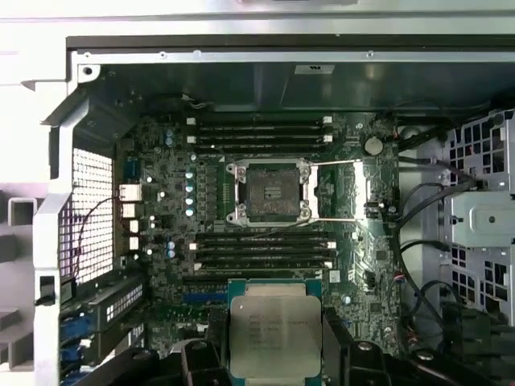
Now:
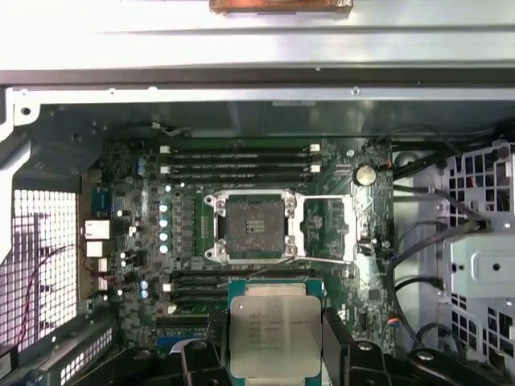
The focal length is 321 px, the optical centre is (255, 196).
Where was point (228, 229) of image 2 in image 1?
[247, 195]
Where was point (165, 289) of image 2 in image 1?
[191, 247]
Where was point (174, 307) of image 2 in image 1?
[199, 264]
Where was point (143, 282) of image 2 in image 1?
[170, 243]
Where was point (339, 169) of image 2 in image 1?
[349, 140]
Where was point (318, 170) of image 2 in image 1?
[330, 140]
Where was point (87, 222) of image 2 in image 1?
[121, 186]
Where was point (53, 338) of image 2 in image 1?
[96, 284]
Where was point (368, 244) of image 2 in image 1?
[376, 208]
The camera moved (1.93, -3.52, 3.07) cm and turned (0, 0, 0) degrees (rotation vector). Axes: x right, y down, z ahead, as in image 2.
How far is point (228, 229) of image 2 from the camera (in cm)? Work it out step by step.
In image 1: (247, 195)
Lens distortion: small
Without the rotation = (247, 195) rotated by (0, 0, 0) degrees = (247, 195)
Disparity in y = 195 - 229 = -34 px
Pixels from centre = 195 - 196 = -1 px
Depth = (focal length · move down - pixels from centre · move ahead) / disparity = (321 · (-3.52) - (-1) · 3.07) / (-34) = (-1129.92 - (-3.07)) / (-34) = -1126.85 / (-34) = 33.1 cm
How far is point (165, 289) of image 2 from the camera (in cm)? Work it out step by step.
In image 1: (191, 247)
Lens distortion: small
Without the rotation = (191, 247) rotated by (0, 0, 0) degrees = (191, 247)
Disparity in y = 247 - 289 = -42 px
Pixels from centre = 247 - 196 = 51 px
Depth = (focal length · move down - pixels from centre · move ahead) / disparity = (321 · (-3.52) - 51 · 3.07) / (-42) = (-1129.92 - 156.57) / (-42) = -1286.49 / (-42) = 30.6 cm
